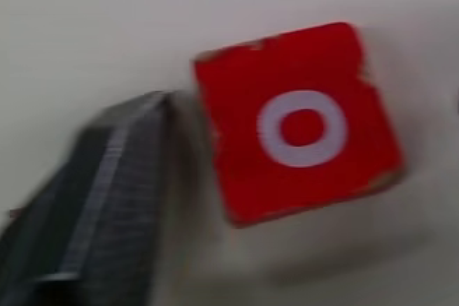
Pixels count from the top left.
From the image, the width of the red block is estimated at 3.1 cm.
